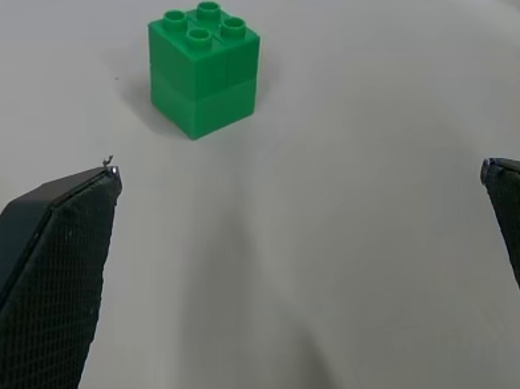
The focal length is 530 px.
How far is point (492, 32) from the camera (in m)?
0.294
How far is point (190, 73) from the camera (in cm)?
18.4
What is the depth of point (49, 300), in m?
0.069
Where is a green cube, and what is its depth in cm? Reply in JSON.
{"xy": [205, 75], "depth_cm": 18.6}
